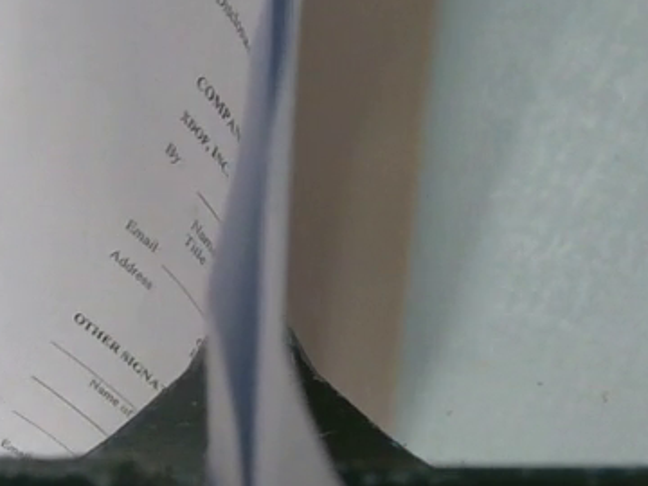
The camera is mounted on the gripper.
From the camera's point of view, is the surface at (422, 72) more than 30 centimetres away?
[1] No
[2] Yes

[1] No

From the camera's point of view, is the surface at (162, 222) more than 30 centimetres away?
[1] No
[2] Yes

[1] No

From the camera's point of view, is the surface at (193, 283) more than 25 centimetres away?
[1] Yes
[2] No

[2] No

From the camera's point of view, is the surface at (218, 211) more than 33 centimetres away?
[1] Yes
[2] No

[2] No

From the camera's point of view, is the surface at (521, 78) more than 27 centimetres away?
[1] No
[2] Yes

[1] No

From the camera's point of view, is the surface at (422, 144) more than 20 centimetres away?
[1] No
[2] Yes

[1] No

